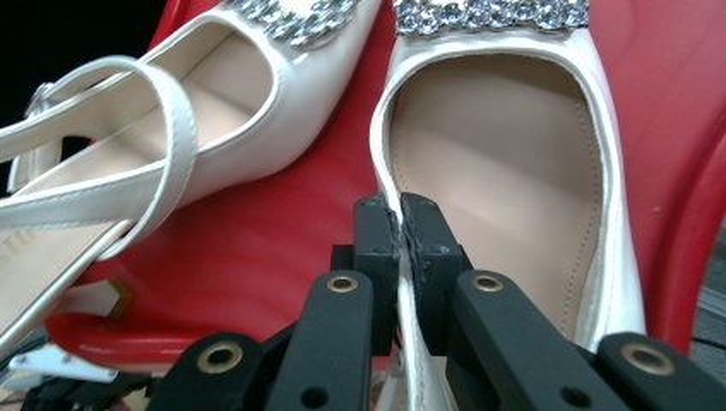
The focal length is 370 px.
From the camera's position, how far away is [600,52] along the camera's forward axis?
0.456ft

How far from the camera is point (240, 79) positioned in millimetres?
170

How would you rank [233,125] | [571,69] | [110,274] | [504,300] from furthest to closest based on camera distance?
[110,274] > [233,125] > [571,69] > [504,300]

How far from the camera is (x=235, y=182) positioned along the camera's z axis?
15.6 centimetres

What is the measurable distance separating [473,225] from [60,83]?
0.17 meters

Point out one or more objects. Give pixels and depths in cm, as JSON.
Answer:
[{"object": "red shelf", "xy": [283, 232], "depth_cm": 17.1}]

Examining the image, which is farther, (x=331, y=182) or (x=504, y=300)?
(x=331, y=182)

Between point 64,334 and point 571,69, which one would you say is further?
point 64,334

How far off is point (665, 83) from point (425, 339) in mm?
129

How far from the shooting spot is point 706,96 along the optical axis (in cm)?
12.7

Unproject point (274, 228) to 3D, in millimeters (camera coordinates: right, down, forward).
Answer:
(-40, 10, 173)

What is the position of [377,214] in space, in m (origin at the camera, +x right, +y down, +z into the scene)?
(0.004, 0.002, 0.101)

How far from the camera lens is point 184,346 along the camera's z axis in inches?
6.36

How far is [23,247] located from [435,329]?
5.89 inches

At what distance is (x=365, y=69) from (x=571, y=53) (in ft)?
0.28

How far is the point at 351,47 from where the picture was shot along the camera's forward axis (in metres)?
0.15

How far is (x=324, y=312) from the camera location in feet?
0.21

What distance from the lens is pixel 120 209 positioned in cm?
12.0
